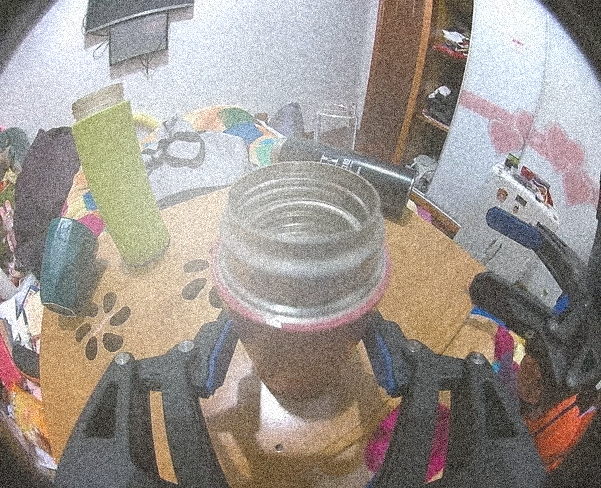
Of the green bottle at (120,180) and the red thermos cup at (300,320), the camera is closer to the red thermos cup.
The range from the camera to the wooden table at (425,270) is 8.7 inches.
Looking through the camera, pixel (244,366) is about 5.6 inches away.
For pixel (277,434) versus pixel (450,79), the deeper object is pixel (450,79).
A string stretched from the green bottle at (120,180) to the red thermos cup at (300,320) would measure 7.8 inches.
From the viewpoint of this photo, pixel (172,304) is 7.0 inches away.
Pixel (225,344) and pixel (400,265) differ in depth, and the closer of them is pixel (225,344).
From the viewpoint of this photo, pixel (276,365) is 3.1 inches away.
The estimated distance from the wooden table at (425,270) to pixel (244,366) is 7.8 inches.
